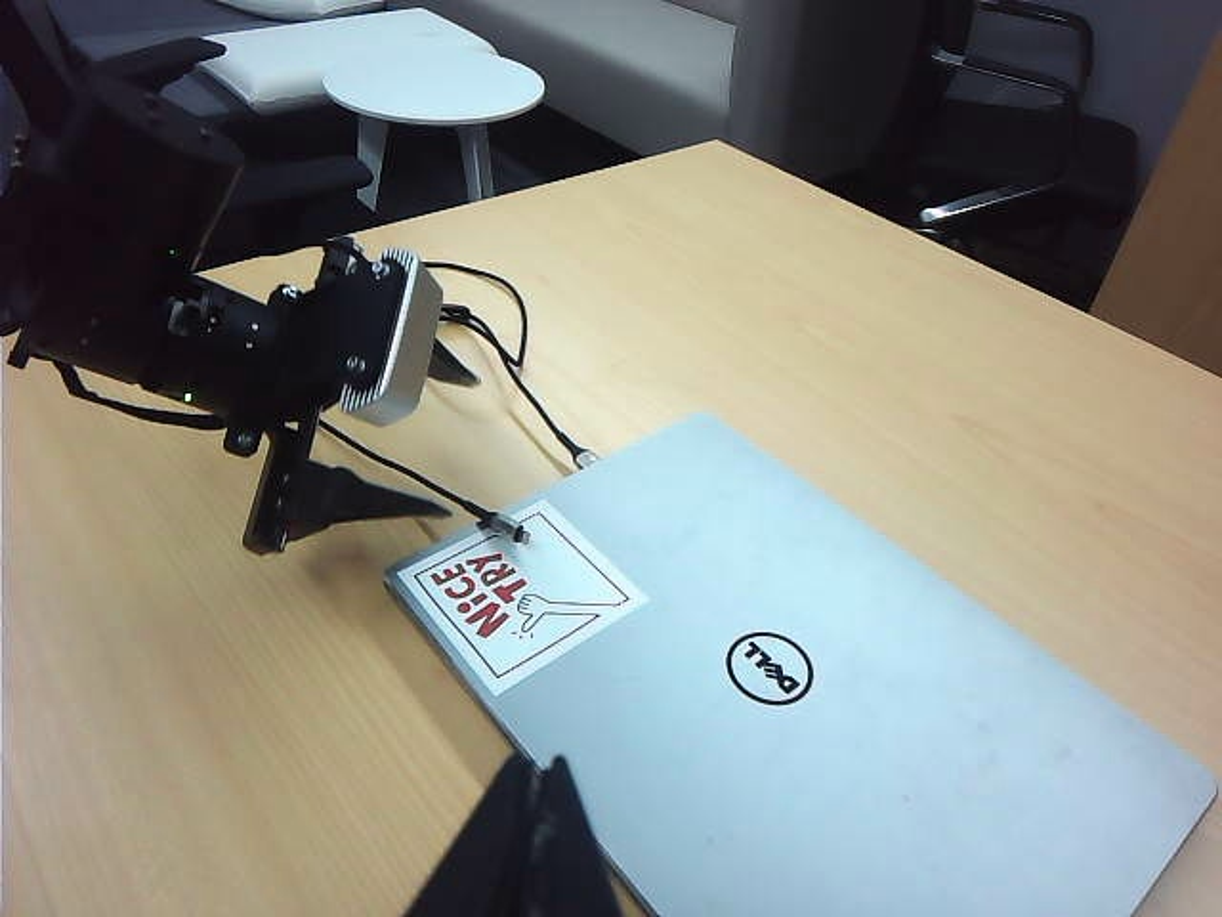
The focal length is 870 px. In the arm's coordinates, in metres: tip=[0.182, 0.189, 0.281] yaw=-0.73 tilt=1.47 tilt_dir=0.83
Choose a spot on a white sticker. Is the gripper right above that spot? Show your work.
White sticker: at (516, 606)
Where the gripper would land: below the image
Gap right in the image ≈ -0.022 m
Gap up in the image ≈ 0.236 m
Image right, in the arm's axes = (cos(yaw), sin(yaw)) = (cos(-0.73), sin(-0.73)) = (0.745, -0.667)
Image up, in the arm's axes = (-sin(yaw), cos(yaw)) = (0.667, 0.745)
Move = gap right * image right + gap up * image up = -0.022 * (0.745, -0.667) + 0.236 * (0.667, 0.745) = (0.141, 0.190) m
New position = tip + move = (0.182, 0.189) + (0.141, 0.190) = (0.323, 0.379) m
Distance to move = sqrt(0.141^2 + 0.190^2) = 0.237 m
Lined up (within 0.02 m)? 0.237 >= 0.02, so no
